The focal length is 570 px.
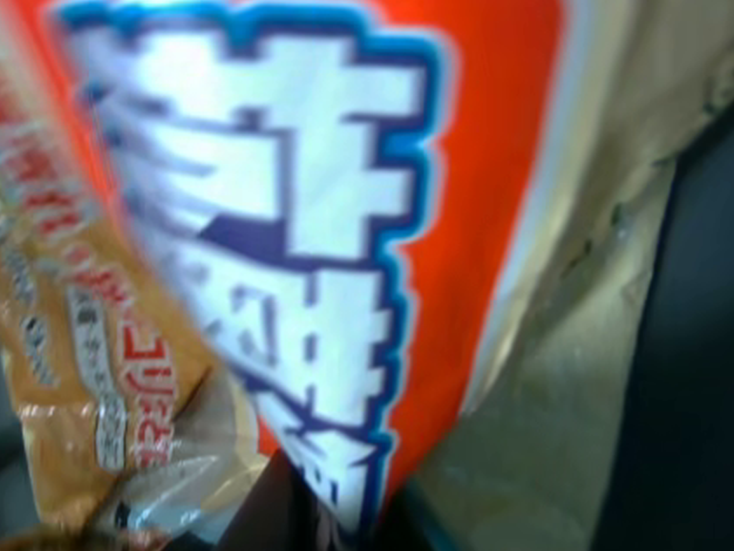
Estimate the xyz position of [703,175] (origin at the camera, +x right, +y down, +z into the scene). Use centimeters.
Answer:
(5.6, -1.7, 9.9)

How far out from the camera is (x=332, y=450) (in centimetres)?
6.8

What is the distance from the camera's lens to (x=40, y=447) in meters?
0.116

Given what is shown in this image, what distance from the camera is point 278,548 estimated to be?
0.207 ft

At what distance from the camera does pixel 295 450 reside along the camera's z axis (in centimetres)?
7.0

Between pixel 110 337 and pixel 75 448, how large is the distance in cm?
3.0

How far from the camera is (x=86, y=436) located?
112mm

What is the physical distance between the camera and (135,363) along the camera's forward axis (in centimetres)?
10.5

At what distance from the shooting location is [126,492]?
0.114 metres

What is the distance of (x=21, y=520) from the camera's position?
0.133 meters

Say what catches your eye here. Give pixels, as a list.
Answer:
- orange-and-white snack packet [278,192]

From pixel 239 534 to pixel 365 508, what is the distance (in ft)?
0.050

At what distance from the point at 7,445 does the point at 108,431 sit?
0.041 meters

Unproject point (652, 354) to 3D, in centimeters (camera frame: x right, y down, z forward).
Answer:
(5.3, 1.5, 11.0)
